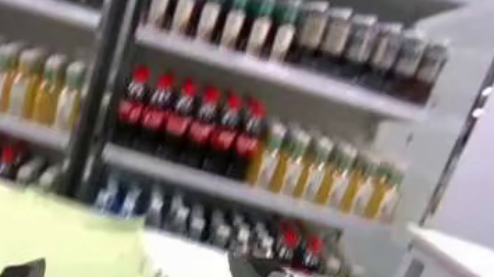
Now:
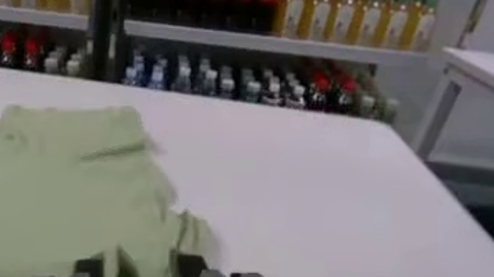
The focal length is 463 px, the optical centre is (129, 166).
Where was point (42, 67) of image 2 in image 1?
[15, 175]
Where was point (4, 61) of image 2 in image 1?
out of view
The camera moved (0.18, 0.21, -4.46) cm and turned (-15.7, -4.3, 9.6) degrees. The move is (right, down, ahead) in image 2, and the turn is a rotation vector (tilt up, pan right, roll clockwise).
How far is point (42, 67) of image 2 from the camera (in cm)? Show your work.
In image 1: (15, 175)
Lens distortion: small
With the camera's turn undone = (15, 175) rotated by (15.7, 4.3, -9.6) degrees = (41, 64)
Parallax in y = 64 - 67 = -3 px, too small to triangulate
Depth ≈ 147.6 cm
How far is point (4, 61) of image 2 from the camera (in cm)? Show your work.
In image 1: out of view, so can't triangulate
Depth ≈ 144.7 cm
